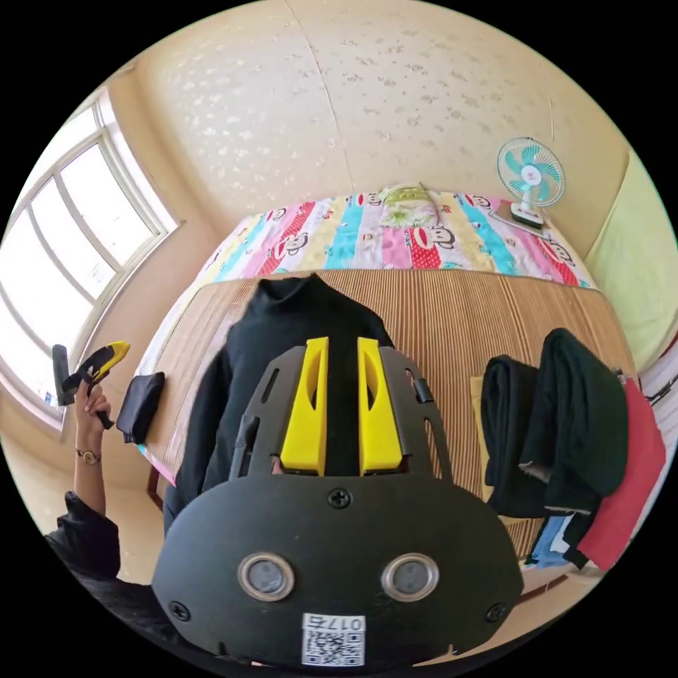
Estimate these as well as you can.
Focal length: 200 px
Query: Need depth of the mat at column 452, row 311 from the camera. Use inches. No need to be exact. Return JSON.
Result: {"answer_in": 16}
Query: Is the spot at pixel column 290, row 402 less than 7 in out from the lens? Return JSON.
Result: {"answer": true}
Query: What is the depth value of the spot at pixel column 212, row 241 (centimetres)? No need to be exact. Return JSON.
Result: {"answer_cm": 119}
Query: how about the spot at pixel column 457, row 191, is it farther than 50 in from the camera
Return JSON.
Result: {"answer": false}
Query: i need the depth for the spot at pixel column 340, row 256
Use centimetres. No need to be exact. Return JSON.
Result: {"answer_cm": 59}
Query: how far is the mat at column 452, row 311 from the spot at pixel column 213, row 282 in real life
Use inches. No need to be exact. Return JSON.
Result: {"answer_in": 35}
